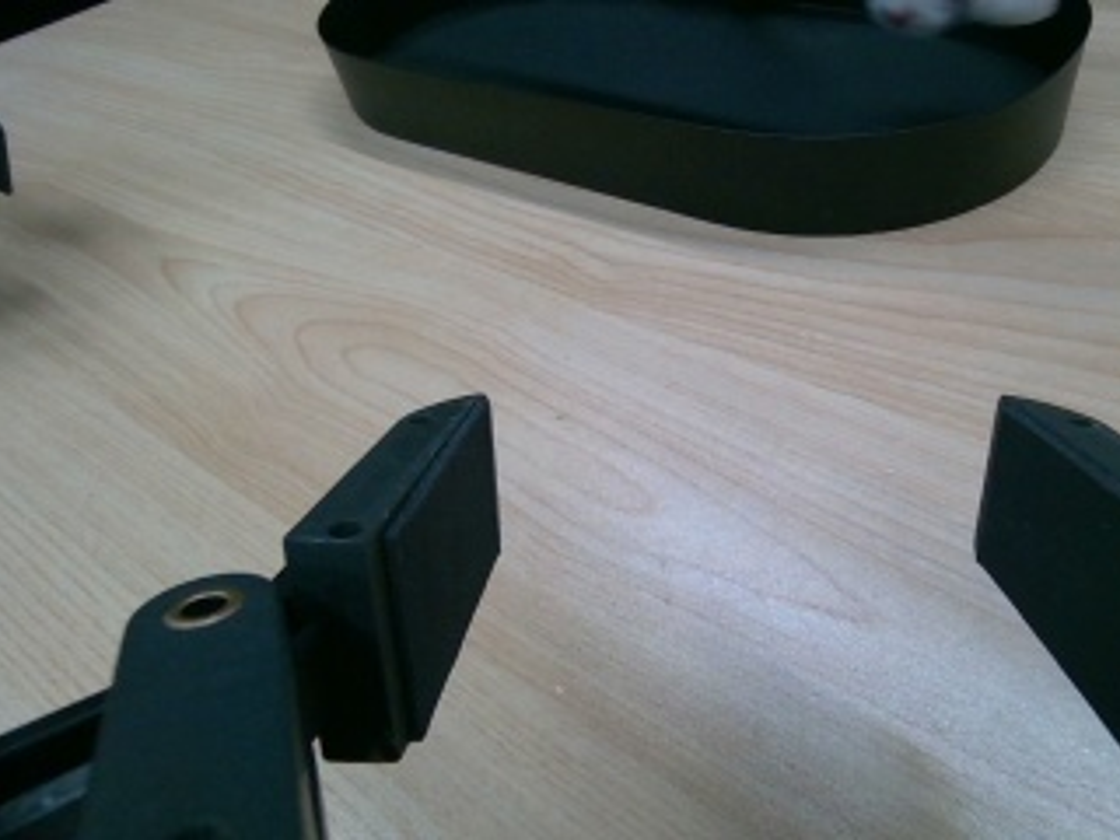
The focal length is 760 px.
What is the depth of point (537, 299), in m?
0.212
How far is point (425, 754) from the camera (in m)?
0.130
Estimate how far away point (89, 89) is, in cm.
36.7
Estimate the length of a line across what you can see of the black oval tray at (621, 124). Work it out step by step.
Physical size ≈ 24.4 cm
Opposite edges: (362, 117), (1062, 117)
Apparent size = 1062 - 362 = 700 px
